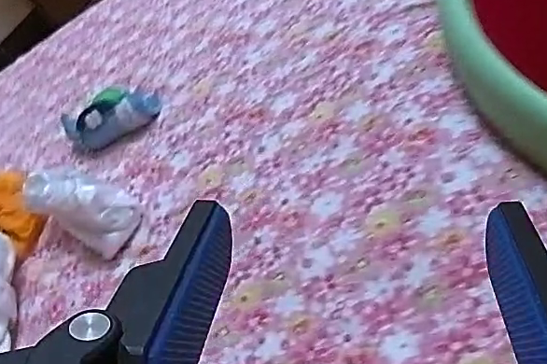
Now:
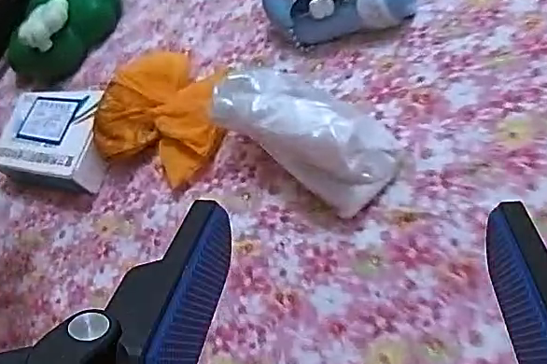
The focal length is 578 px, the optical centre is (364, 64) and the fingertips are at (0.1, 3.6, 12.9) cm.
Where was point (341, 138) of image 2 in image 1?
[87, 198]
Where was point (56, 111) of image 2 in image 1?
out of view
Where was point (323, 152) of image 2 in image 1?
[80, 212]
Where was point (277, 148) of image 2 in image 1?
[62, 219]
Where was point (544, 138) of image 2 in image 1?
[228, 178]
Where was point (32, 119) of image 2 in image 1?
out of view
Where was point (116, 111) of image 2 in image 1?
out of view
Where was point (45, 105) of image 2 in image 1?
out of view
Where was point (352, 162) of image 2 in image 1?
[100, 216]
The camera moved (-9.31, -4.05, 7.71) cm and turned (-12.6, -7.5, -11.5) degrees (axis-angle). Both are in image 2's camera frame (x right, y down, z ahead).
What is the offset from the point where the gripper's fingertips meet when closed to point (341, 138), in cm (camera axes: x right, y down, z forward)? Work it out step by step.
Match in image 1: (87, 198)
Lens distortion: too large to triangulate
Estimated depth ≈ 18.6 cm
Right of the camera = (x - centre x) * depth / focal length = (341 - 364) * 18.6 / 578 = -0.7 cm
Down from the camera = (y - centre y) * depth / focal length = (138 - 64) * 18.6 / 578 = 2.4 cm
Offset = (right, down, depth) - fingertips = (-0.7, 2.4, 18.6) - (0.1, 3.6, 12.9) = (-0.8, -1.2, 5.7) cm
Between the fingers? no
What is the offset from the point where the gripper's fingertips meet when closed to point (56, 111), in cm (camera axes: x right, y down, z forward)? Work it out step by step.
Match in image 1: out of view, so can't triangulate
Estimated depth ≈ 27.3 cm
Right of the camera ≈ -16.2 cm
Down from the camera ≈ 2.5 cm
Offset = (right, down, depth) - fingertips = (-16.2, 2.5, 27.3) - (0.1, 3.6, 12.9) = (-16.3, -1.1, 14.4) cm
Between the fingers? no
